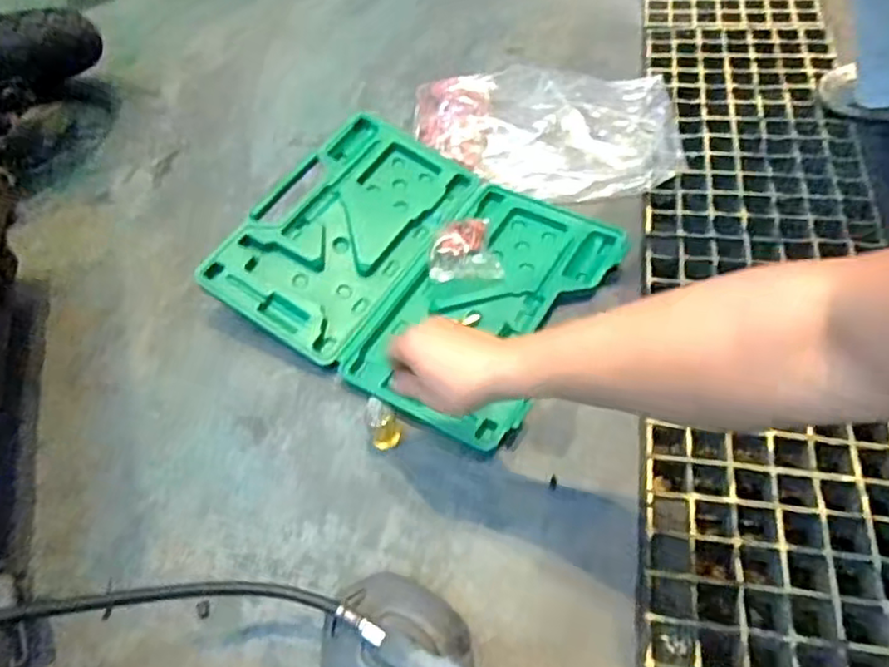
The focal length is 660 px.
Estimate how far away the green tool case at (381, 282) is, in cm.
78.7
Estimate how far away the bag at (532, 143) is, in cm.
94.0
